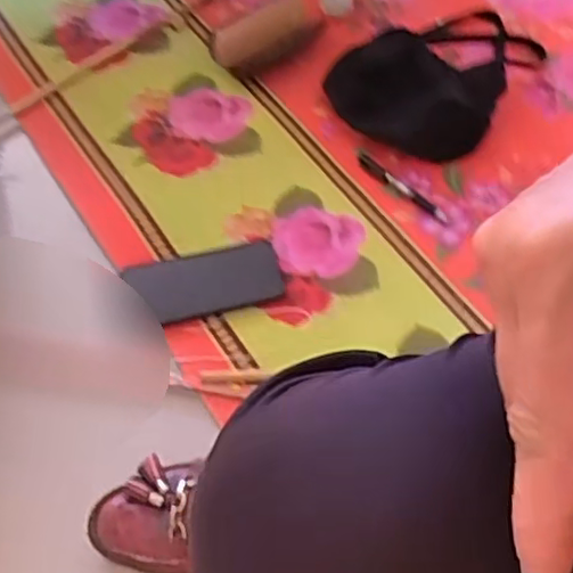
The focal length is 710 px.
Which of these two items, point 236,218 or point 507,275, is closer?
point 507,275

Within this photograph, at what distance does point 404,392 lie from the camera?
0.758 ft

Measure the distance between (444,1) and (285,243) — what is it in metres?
0.481

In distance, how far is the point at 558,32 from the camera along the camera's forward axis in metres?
0.992

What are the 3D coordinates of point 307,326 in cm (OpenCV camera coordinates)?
(2.2, 4.1, 74.8)

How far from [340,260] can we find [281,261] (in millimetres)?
68

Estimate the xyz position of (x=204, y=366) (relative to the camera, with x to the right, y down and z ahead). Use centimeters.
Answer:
(-8.0, 7.8, 72.3)

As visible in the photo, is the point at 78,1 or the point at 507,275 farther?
the point at 78,1

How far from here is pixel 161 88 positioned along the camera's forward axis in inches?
36.73

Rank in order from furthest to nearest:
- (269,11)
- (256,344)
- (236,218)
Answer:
(269,11), (236,218), (256,344)

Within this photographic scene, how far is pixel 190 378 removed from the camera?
0.718 metres

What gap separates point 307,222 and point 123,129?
26.4 centimetres

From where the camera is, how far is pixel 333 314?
0.751 meters

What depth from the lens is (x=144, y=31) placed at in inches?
37.99

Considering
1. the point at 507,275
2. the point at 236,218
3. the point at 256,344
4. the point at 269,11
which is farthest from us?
the point at 269,11

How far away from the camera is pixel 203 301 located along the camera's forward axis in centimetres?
75.2

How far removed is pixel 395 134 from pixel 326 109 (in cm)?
11.7

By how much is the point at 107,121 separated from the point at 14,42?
209 mm

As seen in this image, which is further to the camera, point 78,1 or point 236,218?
point 78,1

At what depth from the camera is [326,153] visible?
88.0 cm

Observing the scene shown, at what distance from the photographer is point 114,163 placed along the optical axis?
2.821ft

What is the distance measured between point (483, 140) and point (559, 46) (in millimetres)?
257

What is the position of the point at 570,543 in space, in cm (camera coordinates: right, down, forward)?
(6.8, 6.1, 16.8)
